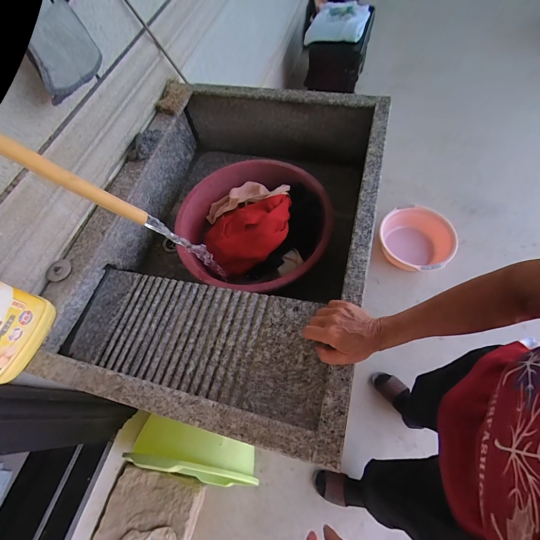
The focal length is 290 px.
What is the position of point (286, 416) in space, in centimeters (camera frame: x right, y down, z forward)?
(2.6, 23.0, 45.6)

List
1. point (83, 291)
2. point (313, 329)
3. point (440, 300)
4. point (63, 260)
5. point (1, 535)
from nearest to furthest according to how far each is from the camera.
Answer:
point (440, 300), point (313, 329), point (63, 260), point (83, 291), point (1, 535)

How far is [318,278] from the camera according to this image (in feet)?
2.475

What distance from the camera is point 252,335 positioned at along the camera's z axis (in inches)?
21.01

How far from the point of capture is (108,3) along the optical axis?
1.925 ft

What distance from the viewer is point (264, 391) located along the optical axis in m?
0.480

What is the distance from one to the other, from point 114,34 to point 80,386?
69.8 cm

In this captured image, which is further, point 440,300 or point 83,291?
point 83,291

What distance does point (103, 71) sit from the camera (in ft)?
1.986

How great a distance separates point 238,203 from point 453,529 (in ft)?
2.273

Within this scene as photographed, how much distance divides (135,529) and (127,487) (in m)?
0.115

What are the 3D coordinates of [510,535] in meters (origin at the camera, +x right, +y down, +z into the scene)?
(0.195, 0.215, 0.235)

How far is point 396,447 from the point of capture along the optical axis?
3.384 feet

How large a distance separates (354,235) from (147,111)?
59.4 centimetres

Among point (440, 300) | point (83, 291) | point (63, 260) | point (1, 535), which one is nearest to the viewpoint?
point (440, 300)

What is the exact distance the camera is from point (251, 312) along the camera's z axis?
55.7 centimetres

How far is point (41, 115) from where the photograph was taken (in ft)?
1.665

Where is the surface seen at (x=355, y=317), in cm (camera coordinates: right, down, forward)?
(13.4, 7.4, 45.3)

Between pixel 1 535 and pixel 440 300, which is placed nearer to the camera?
pixel 440 300

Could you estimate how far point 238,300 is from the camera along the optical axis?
1.889 ft

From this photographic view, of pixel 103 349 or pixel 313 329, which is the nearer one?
pixel 313 329

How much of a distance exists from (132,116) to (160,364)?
1.885 feet
